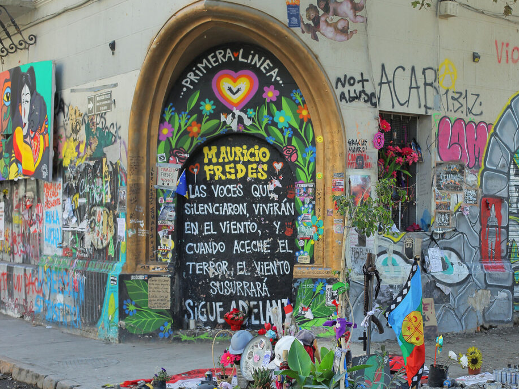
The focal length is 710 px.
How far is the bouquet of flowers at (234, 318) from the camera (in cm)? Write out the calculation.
Edge pixels: (228, 311), (240, 329)
Real size ≈ 25.2 cm
Size in pixels = √((240 − 228)² + (329 − 311)²) = 22 px
Depth = focal length × real size ÷ size in pixels = 710 × 25.2 ÷ 22 = 813.3 cm
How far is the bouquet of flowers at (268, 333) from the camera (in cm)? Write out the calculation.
Edge pixels: (259, 329), (276, 342)
Real size ≈ 21.1 cm
Size in pixels = √((276 − 259)² + (342 − 329)²) = 21 px
Depth = focal length × real size ÷ size in pixels = 710 × 21.1 ÷ 21 = 713.4 cm
